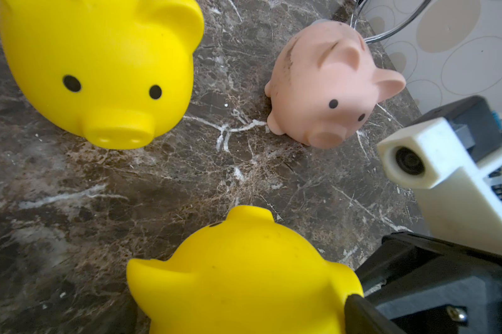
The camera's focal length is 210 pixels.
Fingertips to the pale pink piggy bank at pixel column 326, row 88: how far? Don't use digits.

seven inches

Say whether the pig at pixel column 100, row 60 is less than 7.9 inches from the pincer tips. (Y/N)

Y

